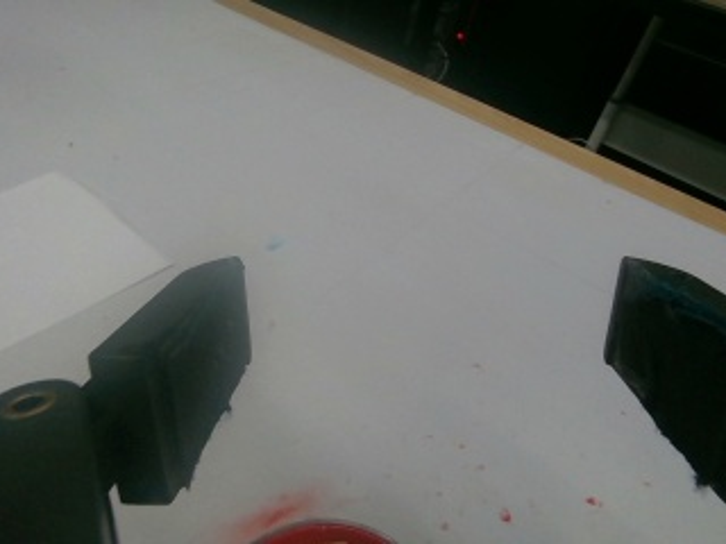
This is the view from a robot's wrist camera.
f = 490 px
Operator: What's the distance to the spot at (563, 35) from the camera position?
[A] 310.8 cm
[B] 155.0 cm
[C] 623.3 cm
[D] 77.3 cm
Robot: [B] 155.0 cm
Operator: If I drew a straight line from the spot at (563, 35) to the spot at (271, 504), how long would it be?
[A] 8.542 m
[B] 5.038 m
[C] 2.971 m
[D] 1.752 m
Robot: [D] 1.752 m
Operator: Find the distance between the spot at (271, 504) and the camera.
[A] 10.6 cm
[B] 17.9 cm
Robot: [B] 17.9 cm
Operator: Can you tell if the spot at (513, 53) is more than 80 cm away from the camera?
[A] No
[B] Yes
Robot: [B] Yes
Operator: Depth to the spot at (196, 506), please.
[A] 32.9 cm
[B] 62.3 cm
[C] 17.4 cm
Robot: [C] 17.4 cm
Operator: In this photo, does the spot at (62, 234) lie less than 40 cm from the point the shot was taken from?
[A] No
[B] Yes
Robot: [B] Yes
